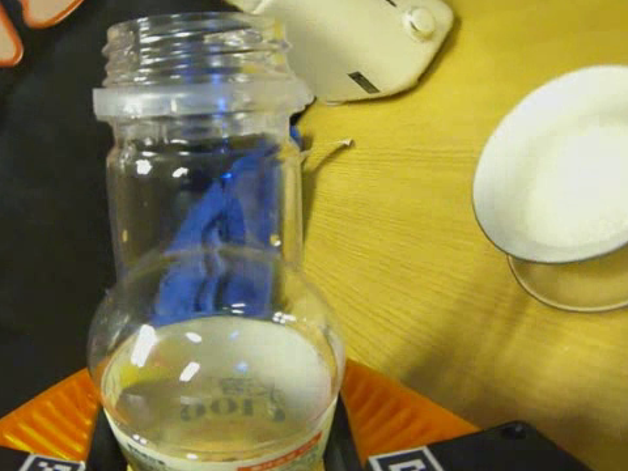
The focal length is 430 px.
> Estimate the depth separation of point (465, 9) relative to point (296, 296). Round it. Tell me briefly.
27 centimetres farther.
> Determine whether point (148, 321) is located at a distance greater than 5 centimetres from the camera. Yes or no?
Yes.
> Estimate the camera's range to point (84, 387). Round it. Tell me briefly.
Roughly 10 centimetres from the viewpoint.
> Which is farther from the spot the photo was taken from, point (512, 390) or point (122, 190)? Tell me briefly.
point (512, 390)
> Less than 15 centimetres from the camera: is that where point (160, 30) is? Yes or no?
Yes.
> Q: distance between point (465, 9) and point (122, 190)? Round it. Tell me briefly.
They're about 43 centimetres apart.
> I need the actual distance from point (512, 390) to point (84, 387), not the on-screen one. Round it. Tell me briefly.
Looks like 16 centimetres.
